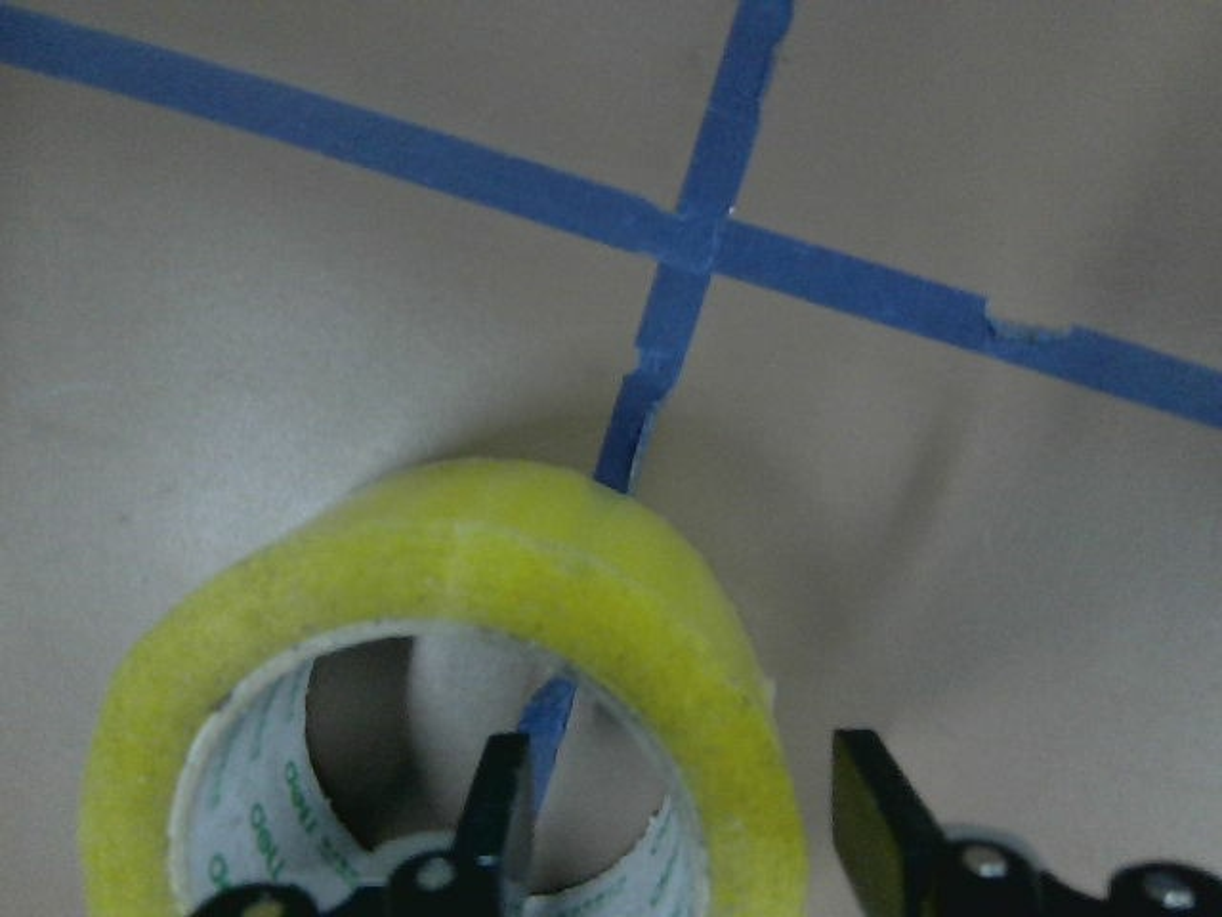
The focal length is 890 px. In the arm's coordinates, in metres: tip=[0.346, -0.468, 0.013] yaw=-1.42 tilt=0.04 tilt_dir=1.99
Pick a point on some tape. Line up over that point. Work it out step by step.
Tape: at (520, 553)
Where the gripper would land: (681, 780)
Offset right in the picture ≈ -0.023 m
Offset up in the picture ≈ 0.049 m
Picture right, in the arm's axes = (cos(yaw), sin(yaw)) = (cos(-1.42), sin(-1.42)) = (0.150, -0.989)
Picture up, in the arm's axes = (-sin(yaw), cos(yaw)) = (0.989, 0.150)
Move = offset right × picture right + offset up × picture up = -0.023 × (0.150, -0.989) + 0.049 × (0.989, 0.150) = (0.045, 0.030) m
Target = tip + move = (0.346, -0.468) + (0.045, 0.030) = (0.391, -0.438) m
Distance to move = √(0.045² + 0.030²) = 0.054 m
Lined up before the move (within 0.02 m)? 0.054 ≥ 0.02, so no
